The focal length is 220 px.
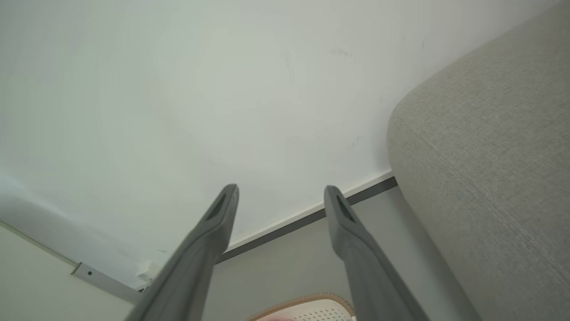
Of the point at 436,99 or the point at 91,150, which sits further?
the point at 91,150

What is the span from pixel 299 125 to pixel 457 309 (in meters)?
0.516

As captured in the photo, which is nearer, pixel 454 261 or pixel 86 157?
pixel 454 261

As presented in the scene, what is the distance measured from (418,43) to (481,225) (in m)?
0.426

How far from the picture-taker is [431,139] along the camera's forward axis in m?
0.290

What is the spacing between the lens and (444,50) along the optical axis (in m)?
0.457

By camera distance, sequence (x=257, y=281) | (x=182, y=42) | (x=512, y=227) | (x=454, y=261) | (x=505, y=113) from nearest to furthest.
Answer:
1. (x=512, y=227)
2. (x=505, y=113)
3. (x=454, y=261)
4. (x=182, y=42)
5. (x=257, y=281)

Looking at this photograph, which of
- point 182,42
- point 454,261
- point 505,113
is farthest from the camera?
point 182,42

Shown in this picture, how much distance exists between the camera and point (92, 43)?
1.466 ft

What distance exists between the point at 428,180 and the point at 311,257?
47.1 cm

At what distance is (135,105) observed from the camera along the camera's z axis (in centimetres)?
53.1

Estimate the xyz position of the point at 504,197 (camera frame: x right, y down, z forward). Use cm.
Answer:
(20.5, 1.8, 19.0)

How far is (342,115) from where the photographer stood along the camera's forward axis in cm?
54.7

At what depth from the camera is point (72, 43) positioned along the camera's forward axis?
1.459 ft

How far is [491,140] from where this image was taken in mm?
219

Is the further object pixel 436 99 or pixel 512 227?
pixel 436 99

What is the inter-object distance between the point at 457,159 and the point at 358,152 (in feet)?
1.215

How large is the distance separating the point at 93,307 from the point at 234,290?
47.4 centimetres

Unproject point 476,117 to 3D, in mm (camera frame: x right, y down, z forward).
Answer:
(229, -72, 246)

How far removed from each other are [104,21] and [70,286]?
0.795 meters

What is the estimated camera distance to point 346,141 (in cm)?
59.2

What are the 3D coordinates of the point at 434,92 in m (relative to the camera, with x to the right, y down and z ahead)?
(0.233, -0.131, 0.324)

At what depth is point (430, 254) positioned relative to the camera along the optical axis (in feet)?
1.603
